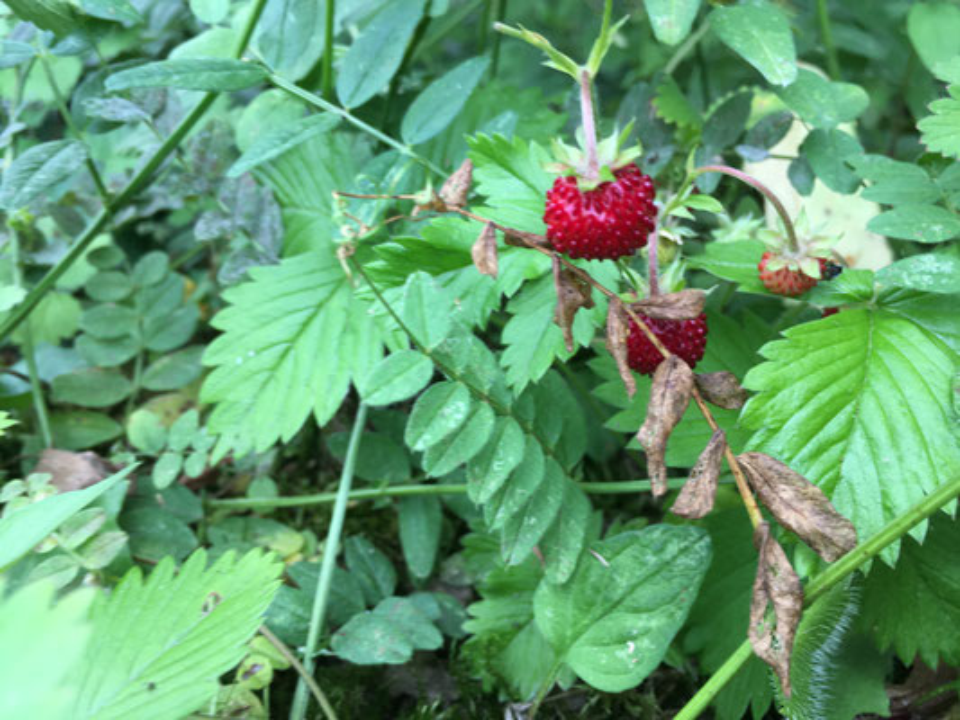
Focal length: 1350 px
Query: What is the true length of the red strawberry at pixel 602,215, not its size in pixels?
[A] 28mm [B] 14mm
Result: B
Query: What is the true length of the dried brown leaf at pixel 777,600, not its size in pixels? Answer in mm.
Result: 21mm.
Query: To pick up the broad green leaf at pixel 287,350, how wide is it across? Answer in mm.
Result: 24mm.
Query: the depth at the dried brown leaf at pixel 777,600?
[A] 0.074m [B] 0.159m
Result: B
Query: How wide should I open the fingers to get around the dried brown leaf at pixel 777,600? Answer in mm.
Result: 6mm.
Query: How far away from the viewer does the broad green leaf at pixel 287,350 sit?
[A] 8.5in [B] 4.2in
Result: A
